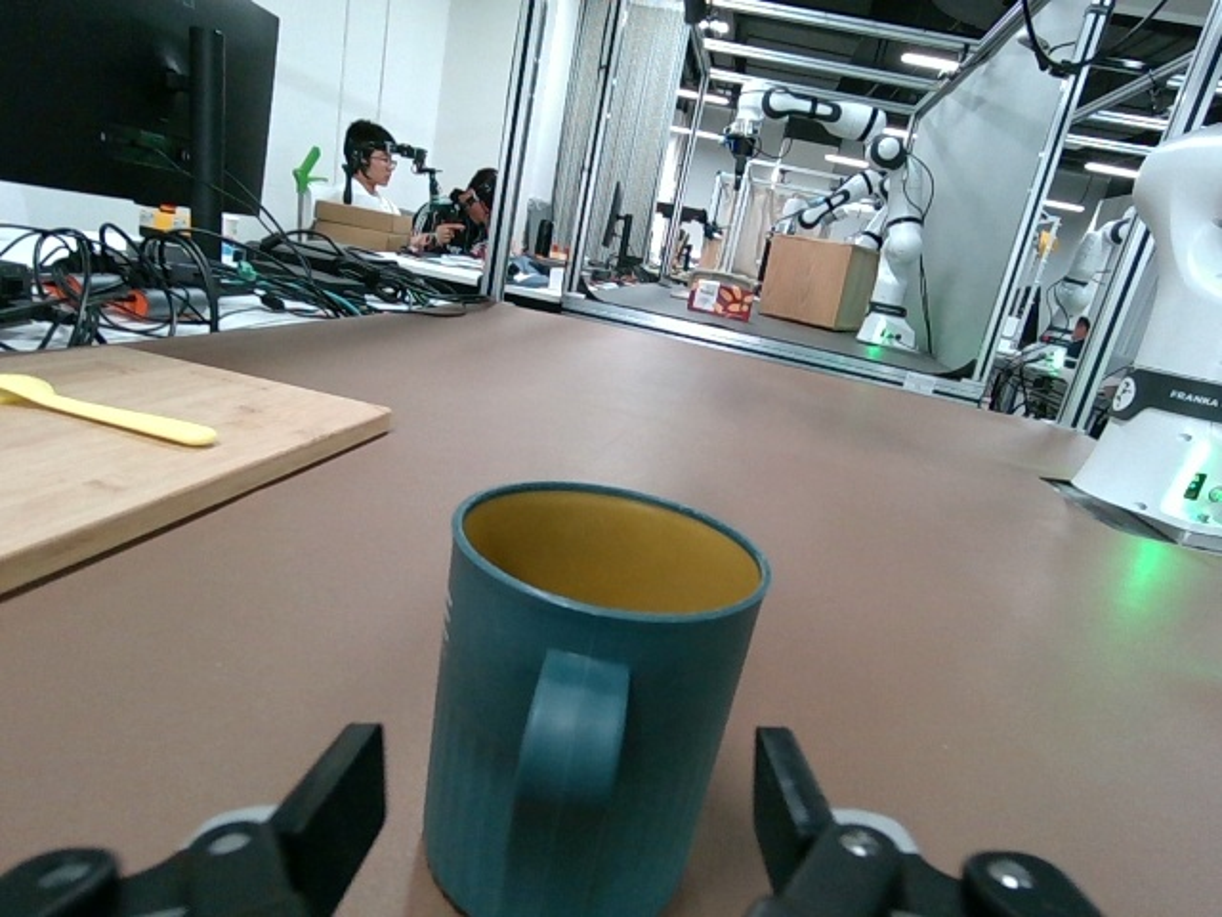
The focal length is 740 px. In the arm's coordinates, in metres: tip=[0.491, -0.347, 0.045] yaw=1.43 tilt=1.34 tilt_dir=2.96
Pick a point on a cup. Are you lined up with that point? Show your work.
Cup: at (596, 700)
Spot straight below the gripper: (570, 746)
Gap right in the picture ≈ 0.003 m
Gap up in the picture ≈ -0.011 m, ignoring height (the point only appears above the landing spot because of the viewpoint)
Picture right, in the arm's axes = (cos(yaw), sin(yaw)) = (cos(1.43), sin(1.43)) = (0.140, 0.990)
Picture up, in the arm's axes = (-sin(yaw), cos(yaw)) = (-0.990, 0.140)
Move = gap right × picture right + gap up × picture up = 0.003 × (0.140, 0.990) + (-0.011) × (-0.990, 0.140) = (0.011, 0.001) m
Goal = tip + move = (0.491, -0.347) + (0.011, 0.001) = (0.502, -0.346) m
Length of the move = √(0.011² + 0.001²) = 0.011 m
Lined up (within 0.02 m)? 0.011 < 0.02, so yes
